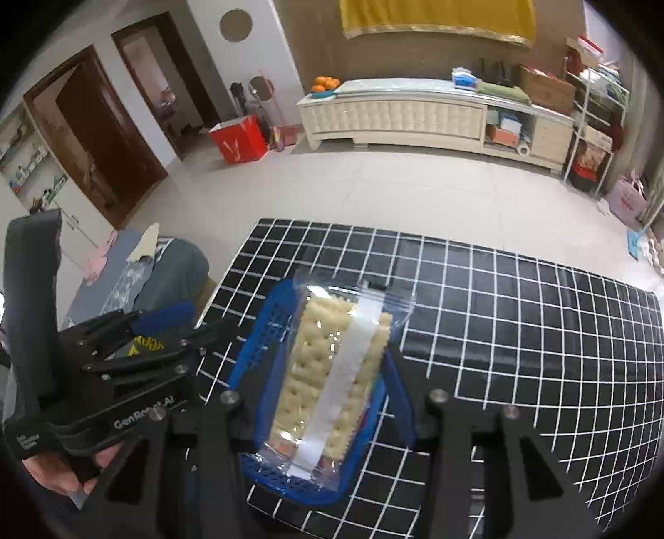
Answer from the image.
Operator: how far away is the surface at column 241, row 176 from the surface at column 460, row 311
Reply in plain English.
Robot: A string stretched from the surface at column 460, row 311 to the surface at column 241, row 176 would measure 1.77 metres.
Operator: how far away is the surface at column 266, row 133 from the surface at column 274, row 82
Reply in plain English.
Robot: A string stretched from the surface at column 274, row 82 to the surface at column 266, row 133 would measure 0.45 metres.
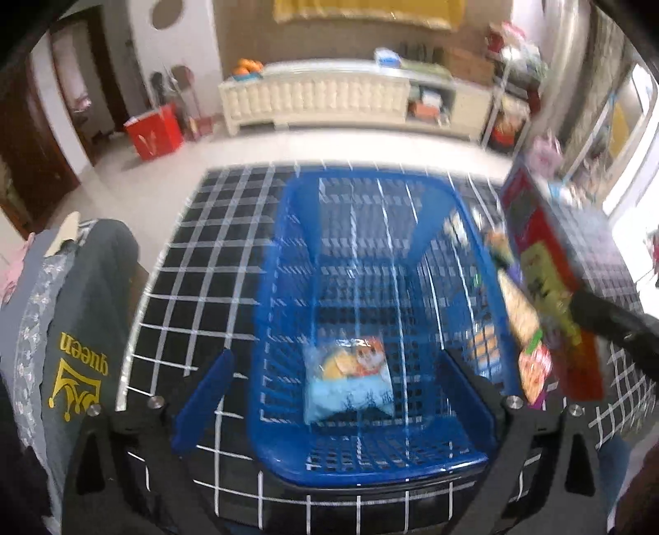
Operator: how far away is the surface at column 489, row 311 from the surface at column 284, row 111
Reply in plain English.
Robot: A string stretched from the surface at column 284, row 111 to the surface at column 489, row 311 would measure 1.60 metres.
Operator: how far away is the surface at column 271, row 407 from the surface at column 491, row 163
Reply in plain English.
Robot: A string stretched from the surface at column 491, row 163 to the surface at column 271, row 407 would measure 1.77 metres.
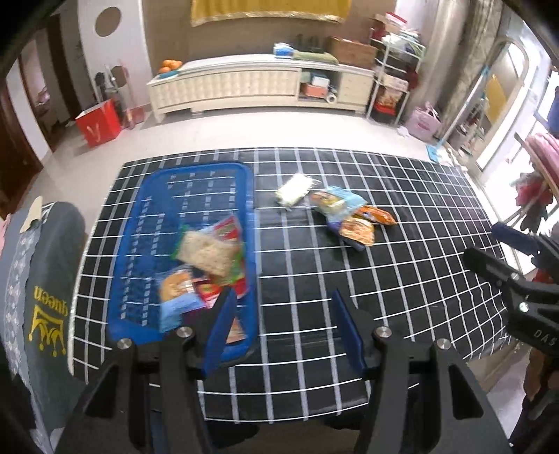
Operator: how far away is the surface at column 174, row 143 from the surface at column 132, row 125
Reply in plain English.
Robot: A string stretched from the surface at column 132, row 125 to the surface at column 174, row 143 would measure 0.69 metres.
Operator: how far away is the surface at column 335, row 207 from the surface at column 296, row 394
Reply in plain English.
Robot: A string stretched from the surface at column 296, row 394 to the surface at column 335, row 207 would measure 0.31 metres.
